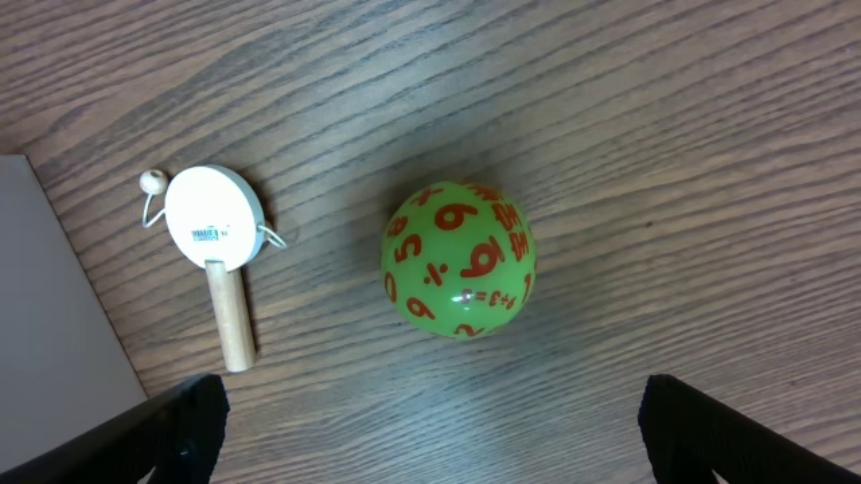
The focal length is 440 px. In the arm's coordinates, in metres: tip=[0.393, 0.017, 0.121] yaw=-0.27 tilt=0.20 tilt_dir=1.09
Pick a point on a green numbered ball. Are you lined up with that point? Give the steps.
Green numbered ball: pixel (459, 244)
Spot straight below the gripper: (419, 294)
Error right in the image ≈ 0.015 m
Error up in the image ≈ 0.019 m
Image right, in the arm's axes = (cos(yaw), sin(yaw)) = (cos(-0.27), sin(-0.27)) = (0.964, -0.267)
Image up, in the arm's axes = (-sin(yaw), cos(yaw)) = (0.267, 0.964)
Move = error right * image right + error up * image up = 0.015 * (0.964, -0.267) + 0.019 * (0.267, 0.964) = (0.020, 0.014) m
Target = tip + move = (0.393, 0.017) + (0.020, 0.014) = (0.413, 0.031) m
Distance to move = sqrt(0.020^2 + 0.014^2) = 0.024 m
Lined up (within 0.02 m)? 0.024 >= 0.02, so no
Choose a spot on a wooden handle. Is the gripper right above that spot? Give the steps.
Wooden handle: pixel (225, 281)
Spot straight below the gripper: (419, 294)
Error right in the image ≈ -0.091 m
Error up in the image ≈ -0.012 m (as if seen from straight overhead; perspective puts the point's pixel above the landing spot)
Image right, in the arm's axes = (cos(yaw), sin(yaw)) = (cos(-0.27), sin(-0.27)) = (0.964, -0.267)
Image up, in the arm's axes = (-sin(yaw), cos(yaw)) = (0.267, 0.964)
Move = error right * image right + error up * image up = -0.091 * (0.964, -0.267) + (-0.012) * (0.267, 0.964) = (-0.091, 0.013) m
Target = tip + move = (0.393, 0.017) + (-0.091, 0.013) = (0.302, 0.030) m
Distance to move = sqrt((-0.091)^2 + 0.013^2) = 0.092 m
Lined up (within 0.02 m)? 0.092 >= 0.02, so no
